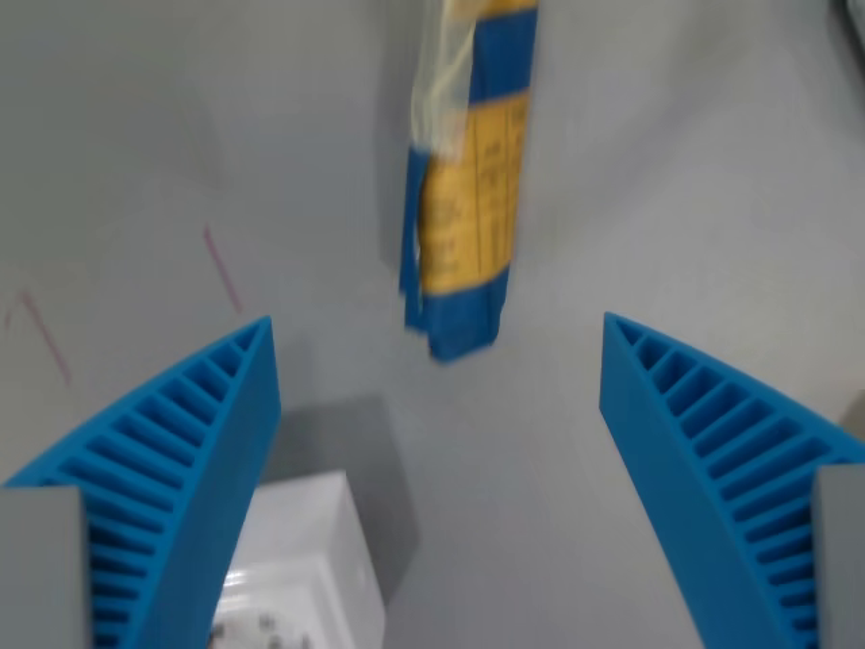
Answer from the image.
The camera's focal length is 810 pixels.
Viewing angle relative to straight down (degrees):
21 degrees
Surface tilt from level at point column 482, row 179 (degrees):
44 degrees
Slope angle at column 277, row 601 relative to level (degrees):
5 degrees
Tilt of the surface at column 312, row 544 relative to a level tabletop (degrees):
89 degrees
